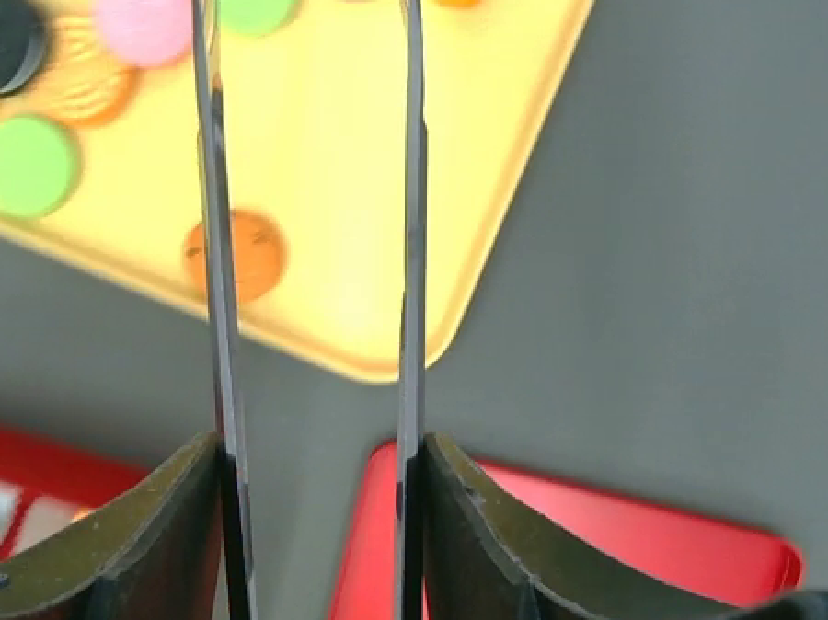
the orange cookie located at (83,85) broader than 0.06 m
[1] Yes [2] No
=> [2]
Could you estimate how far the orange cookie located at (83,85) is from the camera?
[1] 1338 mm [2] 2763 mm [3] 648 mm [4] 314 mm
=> [4]
